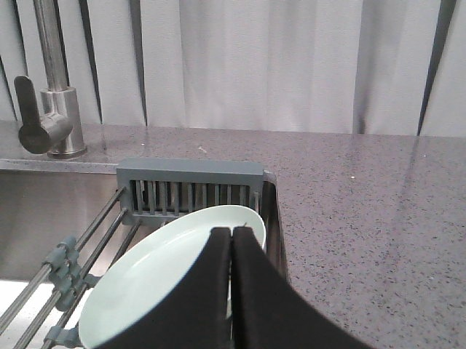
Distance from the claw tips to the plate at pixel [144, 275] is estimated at 27 cm.
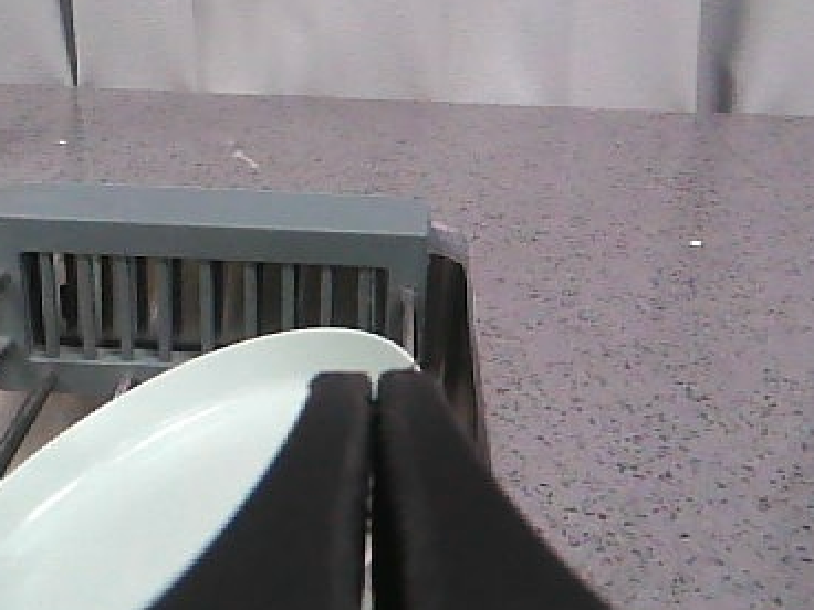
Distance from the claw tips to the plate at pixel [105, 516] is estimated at 27 cm.
